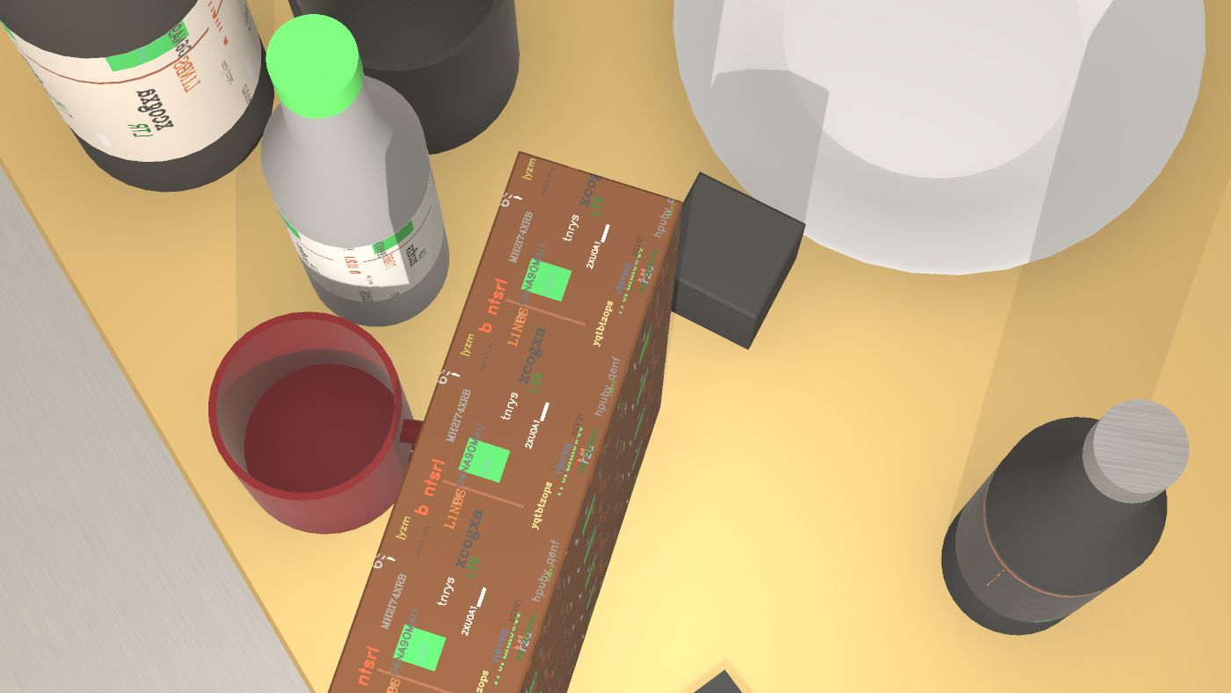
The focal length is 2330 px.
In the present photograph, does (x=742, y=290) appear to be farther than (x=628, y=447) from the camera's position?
Yes

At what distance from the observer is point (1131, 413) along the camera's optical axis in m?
0.73

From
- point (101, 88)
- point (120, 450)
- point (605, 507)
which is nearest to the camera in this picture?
point (605, 507)

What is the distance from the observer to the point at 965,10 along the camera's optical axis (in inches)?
39.61

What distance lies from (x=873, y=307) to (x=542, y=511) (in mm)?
337

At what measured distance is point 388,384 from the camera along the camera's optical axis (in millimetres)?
951

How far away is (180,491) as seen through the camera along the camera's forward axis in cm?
173.4

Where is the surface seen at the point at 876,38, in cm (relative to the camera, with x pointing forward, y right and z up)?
(100.3, 11.2, 13.3)

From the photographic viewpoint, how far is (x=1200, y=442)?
0.96m

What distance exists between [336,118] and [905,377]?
0.992 feet

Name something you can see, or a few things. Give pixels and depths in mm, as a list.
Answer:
- bottle [352,178]: 817 mm
- mug [313,421]: 960 mm

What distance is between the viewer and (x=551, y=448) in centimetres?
67.7

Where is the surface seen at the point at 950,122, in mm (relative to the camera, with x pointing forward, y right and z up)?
(994, 143, 95)

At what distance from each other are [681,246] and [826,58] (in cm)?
12.7

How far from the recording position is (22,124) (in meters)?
0.99

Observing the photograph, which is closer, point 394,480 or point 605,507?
point 605,507

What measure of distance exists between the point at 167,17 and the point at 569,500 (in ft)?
0.88

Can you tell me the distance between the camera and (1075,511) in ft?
2.54
